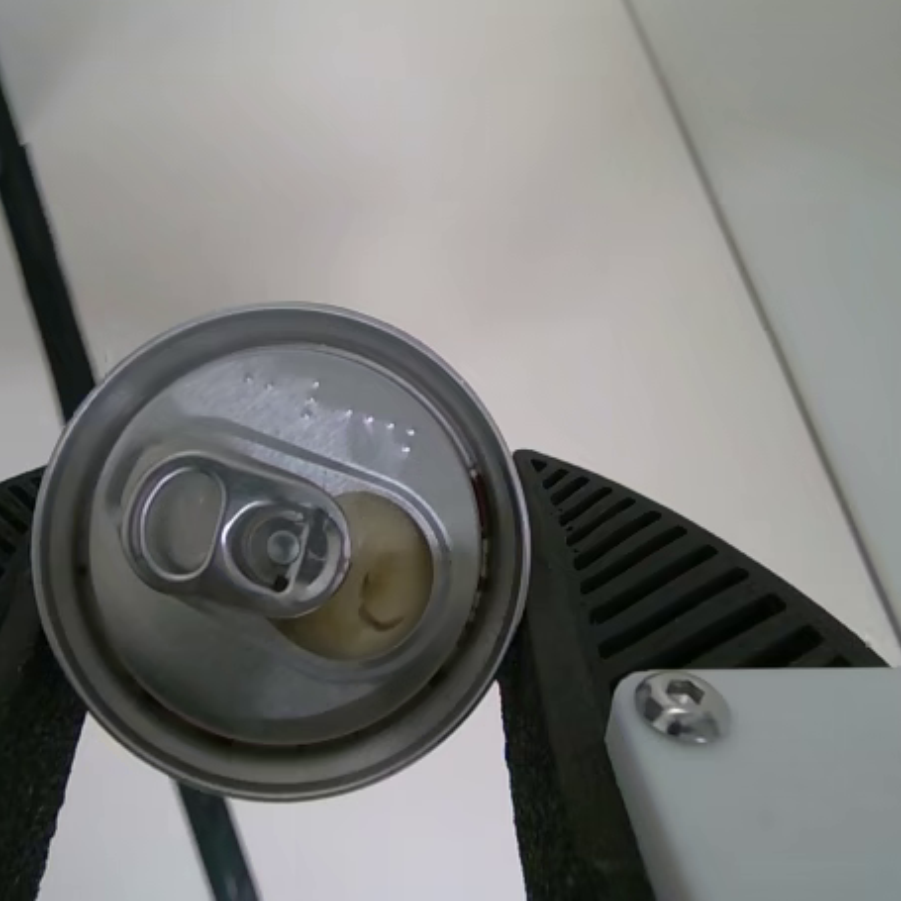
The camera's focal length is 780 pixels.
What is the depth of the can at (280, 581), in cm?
8.7
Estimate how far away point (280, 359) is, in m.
0.093
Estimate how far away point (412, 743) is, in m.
0.085
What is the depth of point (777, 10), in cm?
32.7
